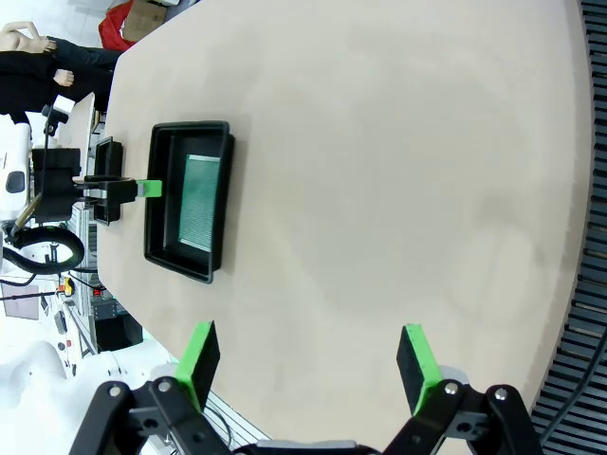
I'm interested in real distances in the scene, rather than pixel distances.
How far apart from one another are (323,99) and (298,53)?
2.67 inches

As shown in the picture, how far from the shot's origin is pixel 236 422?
2.131 ft

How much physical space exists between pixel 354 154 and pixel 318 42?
129 millimetres

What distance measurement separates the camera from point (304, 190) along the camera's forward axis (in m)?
0.322

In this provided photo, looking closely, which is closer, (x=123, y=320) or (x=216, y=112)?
(x=216, y=112)

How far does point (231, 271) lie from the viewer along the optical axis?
0.401 metres

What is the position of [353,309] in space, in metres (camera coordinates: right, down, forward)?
(0.043, 0.065, 0.293)

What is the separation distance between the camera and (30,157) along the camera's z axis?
0.965 feet

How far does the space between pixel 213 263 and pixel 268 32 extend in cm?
28.5

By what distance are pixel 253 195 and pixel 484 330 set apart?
266mm

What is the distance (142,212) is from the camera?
56.9 cm

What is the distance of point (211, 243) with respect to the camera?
0.395m

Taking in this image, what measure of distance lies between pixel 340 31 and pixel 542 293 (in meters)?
0.284

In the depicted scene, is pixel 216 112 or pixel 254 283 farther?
pixel 216 112

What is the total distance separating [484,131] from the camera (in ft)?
0.697

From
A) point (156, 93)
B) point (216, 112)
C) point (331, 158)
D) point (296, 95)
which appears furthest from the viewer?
point (156, 93)

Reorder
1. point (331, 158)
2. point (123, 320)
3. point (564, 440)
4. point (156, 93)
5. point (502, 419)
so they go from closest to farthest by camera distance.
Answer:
point (502, 419), point (564, 440), point (331, 158), point (156, 93), point (123, 320)

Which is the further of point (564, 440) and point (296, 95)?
point (296, 95)

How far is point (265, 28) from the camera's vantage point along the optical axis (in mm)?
349

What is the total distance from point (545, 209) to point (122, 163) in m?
0.721

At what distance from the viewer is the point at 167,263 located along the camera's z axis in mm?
451

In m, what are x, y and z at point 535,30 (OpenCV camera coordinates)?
(0.169, -0.150, 0.173)

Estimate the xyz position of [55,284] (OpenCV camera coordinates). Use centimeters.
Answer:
(-167.5, 32.8, 183.4)
